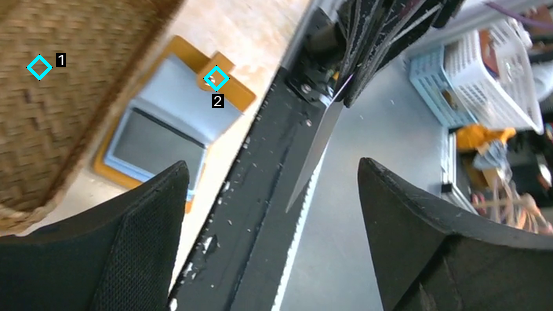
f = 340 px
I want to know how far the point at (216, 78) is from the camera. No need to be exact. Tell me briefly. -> About 32 centimetres from the camera.
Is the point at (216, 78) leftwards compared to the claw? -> Yes
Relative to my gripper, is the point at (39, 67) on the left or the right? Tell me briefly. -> It's left for the point at (39, 67).
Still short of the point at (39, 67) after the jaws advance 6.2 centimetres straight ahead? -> Yes
